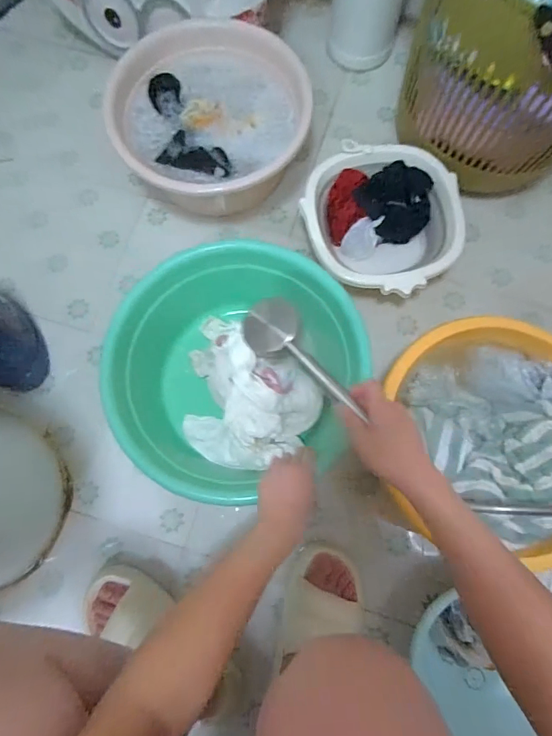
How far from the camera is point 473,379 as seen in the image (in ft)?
2.02

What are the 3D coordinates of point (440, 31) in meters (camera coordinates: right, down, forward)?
(0.239, -0.487, 0.574)

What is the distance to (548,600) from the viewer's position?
0.32 m

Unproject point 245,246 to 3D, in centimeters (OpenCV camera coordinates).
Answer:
(-4.7, -18.5, 60.6)

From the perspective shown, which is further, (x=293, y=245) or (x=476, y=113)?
(x=293, y=245)

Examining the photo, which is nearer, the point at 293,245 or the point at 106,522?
the point at 106,522

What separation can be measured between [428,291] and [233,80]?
1.754 ft

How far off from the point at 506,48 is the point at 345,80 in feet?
1.43

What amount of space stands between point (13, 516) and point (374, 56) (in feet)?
3.70

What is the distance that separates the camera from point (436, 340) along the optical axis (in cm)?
58.0

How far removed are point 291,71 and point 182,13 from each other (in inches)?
9.43

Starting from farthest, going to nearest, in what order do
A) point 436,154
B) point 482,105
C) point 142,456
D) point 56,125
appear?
point 56,125 → point 436,154 → point 482,105 → point 142,456

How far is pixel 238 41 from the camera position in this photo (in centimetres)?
72.6

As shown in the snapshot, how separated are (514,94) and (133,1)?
0.69 m

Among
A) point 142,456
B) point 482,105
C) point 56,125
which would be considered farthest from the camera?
point 56,125

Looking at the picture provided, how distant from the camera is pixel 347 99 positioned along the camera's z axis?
33.48 inches

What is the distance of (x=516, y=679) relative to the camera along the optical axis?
0.31 m

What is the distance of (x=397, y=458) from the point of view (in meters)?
0.41

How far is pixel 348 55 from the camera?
841 millimetres

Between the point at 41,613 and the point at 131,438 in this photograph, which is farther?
the point at 41,613

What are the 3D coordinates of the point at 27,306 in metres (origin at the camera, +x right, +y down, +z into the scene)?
(-0.458, -0.113, 0.732)

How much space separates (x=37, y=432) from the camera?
2.260 feet
